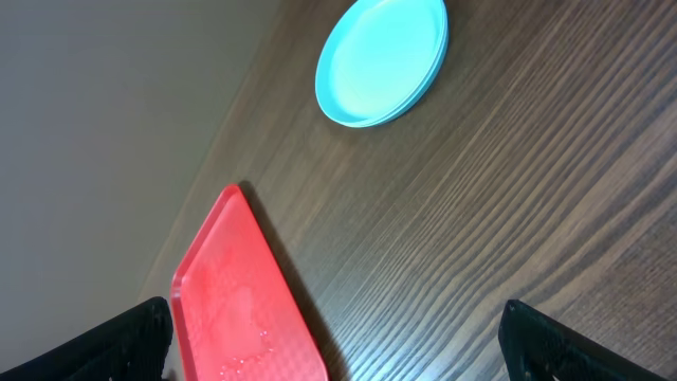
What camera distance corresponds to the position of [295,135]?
0.525 metres

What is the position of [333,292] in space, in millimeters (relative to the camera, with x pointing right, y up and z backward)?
(-2, -122, -406)

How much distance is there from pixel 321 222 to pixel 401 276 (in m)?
0.138

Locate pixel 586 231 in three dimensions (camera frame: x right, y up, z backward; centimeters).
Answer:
(18.4, -3.1, -24.9)

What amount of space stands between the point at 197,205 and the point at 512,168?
0.611m

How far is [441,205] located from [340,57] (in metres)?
0.254

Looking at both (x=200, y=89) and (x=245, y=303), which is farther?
(x=200, y=89)

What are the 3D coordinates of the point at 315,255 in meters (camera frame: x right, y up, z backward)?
(-0.025, -0.084, -0.439)

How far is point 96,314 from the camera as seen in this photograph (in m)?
0.824

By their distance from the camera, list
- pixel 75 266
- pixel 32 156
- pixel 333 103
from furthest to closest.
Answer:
1. pixel 75 266
2. pixel 32 156
3. pixel 333 103

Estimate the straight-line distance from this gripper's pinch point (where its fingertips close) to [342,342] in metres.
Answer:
0.318

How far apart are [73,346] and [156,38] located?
63.9 centimetres

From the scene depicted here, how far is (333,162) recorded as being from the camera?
453mm

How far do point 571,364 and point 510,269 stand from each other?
0.235 m

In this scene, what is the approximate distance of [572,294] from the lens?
0.810 feet

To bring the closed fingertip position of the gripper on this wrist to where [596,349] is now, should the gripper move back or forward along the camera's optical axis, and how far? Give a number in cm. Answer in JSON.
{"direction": "back", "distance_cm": 2.9}

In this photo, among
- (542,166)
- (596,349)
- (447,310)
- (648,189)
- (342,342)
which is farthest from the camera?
(342,342)

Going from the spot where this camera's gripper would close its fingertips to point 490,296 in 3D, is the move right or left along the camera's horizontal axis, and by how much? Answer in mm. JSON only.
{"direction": "right", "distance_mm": 130}

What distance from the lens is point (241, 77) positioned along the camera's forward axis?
2.248 feet

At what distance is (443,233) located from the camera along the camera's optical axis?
1.068ft

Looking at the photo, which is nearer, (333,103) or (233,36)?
(333,103)

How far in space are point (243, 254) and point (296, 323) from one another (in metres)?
0.165

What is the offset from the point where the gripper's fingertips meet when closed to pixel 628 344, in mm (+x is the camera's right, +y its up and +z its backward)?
(191, -66, -126)

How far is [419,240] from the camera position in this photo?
1.122 ft

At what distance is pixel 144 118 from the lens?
636 millimetres

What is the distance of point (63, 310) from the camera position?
2.533 ft

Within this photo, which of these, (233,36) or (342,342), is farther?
(233,36)
